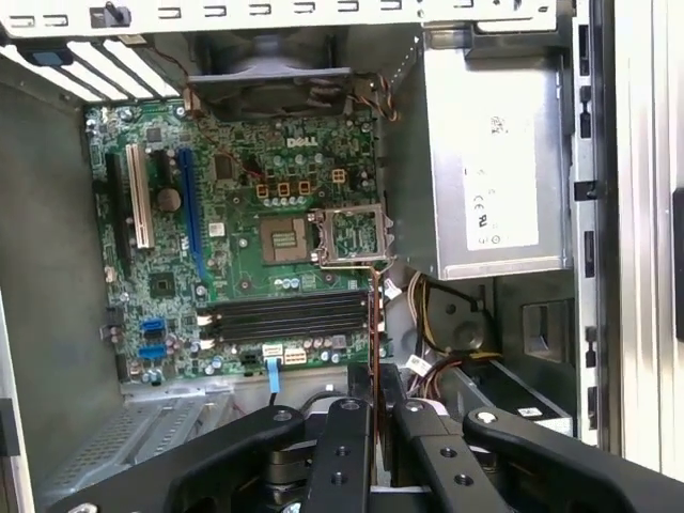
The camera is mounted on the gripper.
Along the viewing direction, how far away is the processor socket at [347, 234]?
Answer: Roughly 38.0 cm.
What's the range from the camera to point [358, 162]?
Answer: Roughly 37.5 cm from the viewpoint.
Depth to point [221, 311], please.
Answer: Estimated at 37.3 cm.
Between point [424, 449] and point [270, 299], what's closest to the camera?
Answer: Point [424, 449].
